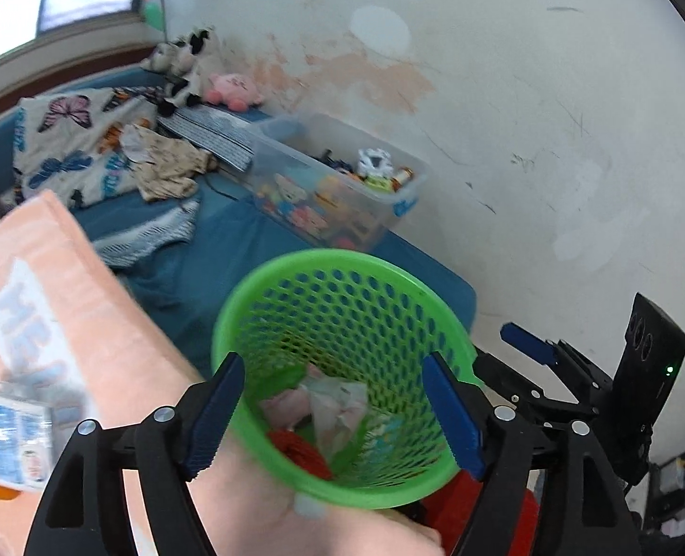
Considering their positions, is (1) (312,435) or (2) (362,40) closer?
(1) (312,435)

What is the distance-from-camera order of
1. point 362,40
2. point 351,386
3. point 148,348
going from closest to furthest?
point 148,348 < point 351,386 < point 362,40

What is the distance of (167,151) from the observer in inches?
30.60

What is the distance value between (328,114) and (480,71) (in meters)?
0.500

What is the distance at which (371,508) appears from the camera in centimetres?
16.0

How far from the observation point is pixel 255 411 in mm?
389

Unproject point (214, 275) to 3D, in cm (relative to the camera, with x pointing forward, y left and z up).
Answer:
(62.2, 29.3, 0.5)

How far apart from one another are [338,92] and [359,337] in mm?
763

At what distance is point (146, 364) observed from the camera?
187 mm

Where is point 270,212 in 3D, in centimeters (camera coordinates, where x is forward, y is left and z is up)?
(79.6, 20.2, 18.5)

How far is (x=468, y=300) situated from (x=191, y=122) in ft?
3.704

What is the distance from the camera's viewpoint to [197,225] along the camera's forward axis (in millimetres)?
713

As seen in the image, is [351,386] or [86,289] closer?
[86,289]

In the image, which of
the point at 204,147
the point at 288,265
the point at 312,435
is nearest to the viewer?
the point at 288,265

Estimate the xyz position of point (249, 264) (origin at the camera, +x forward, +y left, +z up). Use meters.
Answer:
(0.673, 0.221, 0.031)

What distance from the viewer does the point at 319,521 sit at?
5.95 inches

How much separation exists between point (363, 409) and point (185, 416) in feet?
1.265

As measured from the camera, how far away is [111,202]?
2.223ft

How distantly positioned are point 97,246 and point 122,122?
50.2 cm

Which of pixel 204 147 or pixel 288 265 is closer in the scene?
pixel 288 265

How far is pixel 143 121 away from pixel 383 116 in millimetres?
859

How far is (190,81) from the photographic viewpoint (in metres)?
0.798

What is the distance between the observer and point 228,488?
0.492 feet
